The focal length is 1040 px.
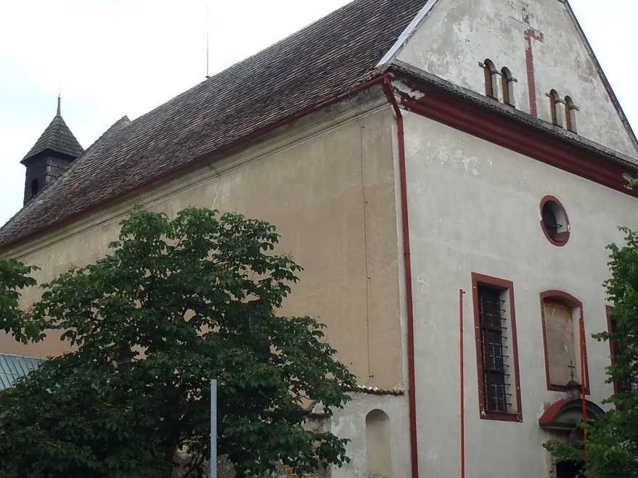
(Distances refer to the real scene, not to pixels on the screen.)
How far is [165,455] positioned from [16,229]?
795 inches

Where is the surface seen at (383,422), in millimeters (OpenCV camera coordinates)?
(1114, 3165, 17969)

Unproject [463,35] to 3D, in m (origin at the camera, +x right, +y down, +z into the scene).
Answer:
(3.11, -4.39, 22.28)

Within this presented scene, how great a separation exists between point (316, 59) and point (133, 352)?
40.5ft

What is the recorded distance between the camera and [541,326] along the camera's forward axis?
21539mm

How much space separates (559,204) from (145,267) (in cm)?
1247

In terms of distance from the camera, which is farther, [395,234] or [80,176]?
[80,176]

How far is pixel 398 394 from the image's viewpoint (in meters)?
18.2

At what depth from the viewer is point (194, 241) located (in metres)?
13.6

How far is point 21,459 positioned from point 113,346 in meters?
1.81

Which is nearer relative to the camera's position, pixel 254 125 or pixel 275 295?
pixel 275 295

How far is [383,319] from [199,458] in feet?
19.1

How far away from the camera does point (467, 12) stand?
22.6 m

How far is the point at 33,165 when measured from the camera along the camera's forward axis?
128 feet

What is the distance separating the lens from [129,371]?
13056 mm

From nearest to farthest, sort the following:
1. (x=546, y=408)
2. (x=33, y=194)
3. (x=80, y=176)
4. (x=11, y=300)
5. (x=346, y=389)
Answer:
(x=11, y=300) < (x=346, y=389) < (x=546, y=408) < (x=80, y=176) < (x=33, y=194)

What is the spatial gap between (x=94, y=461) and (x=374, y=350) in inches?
298

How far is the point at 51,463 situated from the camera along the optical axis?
12308 mm

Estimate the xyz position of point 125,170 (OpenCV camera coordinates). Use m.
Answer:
(-5.27, -1.86, 28.30)

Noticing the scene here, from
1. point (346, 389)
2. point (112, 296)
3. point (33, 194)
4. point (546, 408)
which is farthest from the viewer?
point (33, 194)

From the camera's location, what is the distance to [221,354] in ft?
41.5

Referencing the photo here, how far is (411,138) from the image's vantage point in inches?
787

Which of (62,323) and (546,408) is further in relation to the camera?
(546,408)
